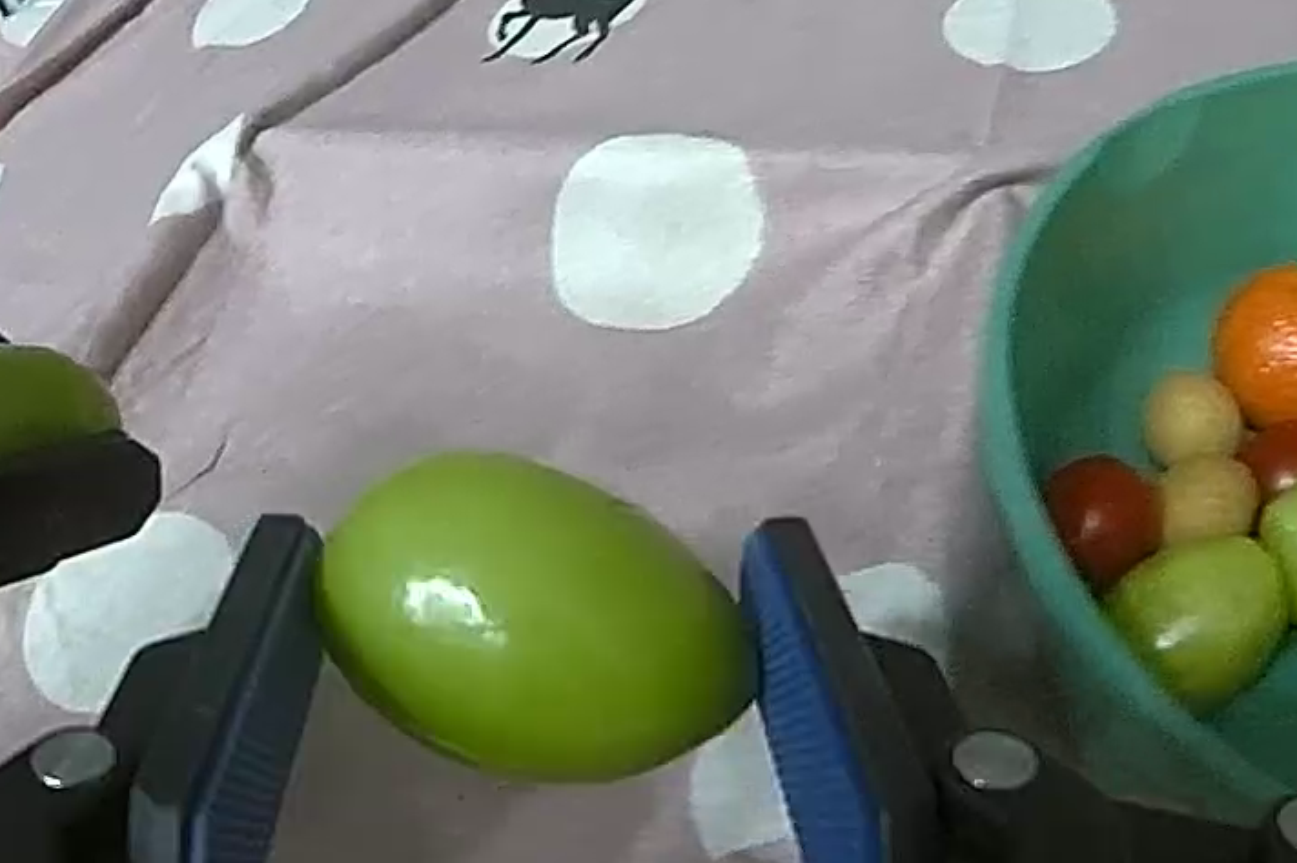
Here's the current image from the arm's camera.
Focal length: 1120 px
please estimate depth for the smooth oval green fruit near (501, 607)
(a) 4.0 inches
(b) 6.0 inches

a

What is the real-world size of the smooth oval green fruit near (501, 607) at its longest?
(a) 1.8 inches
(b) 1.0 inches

a

